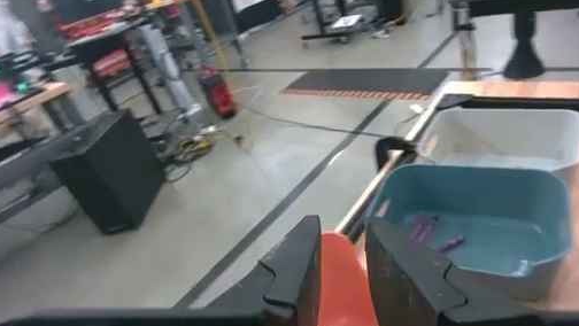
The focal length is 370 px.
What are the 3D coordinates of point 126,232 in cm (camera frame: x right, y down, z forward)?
(-99.3, 42.7, 232.3)

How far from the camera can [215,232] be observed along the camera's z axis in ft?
6.753

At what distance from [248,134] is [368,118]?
95.3 centimetres

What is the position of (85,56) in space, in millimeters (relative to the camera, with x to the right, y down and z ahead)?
(-1503, -784, 2826)

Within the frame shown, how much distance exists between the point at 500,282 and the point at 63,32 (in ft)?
10.276

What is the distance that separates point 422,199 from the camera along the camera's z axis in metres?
0.513

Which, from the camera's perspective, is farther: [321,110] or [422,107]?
[321,110]

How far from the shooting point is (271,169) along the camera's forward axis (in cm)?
243.9

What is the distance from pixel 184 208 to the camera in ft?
7.748

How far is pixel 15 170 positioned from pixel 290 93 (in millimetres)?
2122

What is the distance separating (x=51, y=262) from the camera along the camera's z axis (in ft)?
7.536

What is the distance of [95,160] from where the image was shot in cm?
207.3

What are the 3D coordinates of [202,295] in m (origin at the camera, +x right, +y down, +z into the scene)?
(-0.389, 0.600, 1.691)

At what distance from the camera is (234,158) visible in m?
2.716

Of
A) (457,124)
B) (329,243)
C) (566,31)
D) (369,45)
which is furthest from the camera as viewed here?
(369,45)

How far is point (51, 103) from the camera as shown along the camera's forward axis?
106.63 inches

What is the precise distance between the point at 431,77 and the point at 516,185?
2.672 m

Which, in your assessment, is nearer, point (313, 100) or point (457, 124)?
point (457, 124)

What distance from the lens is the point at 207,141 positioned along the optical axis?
3.011 metres

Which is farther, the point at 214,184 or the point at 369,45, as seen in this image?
the point at 369,45

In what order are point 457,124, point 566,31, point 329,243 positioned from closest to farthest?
point 329,243
point 457,124
point 566,31

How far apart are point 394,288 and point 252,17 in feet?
19.453

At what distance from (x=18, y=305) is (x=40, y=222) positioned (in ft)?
2.845
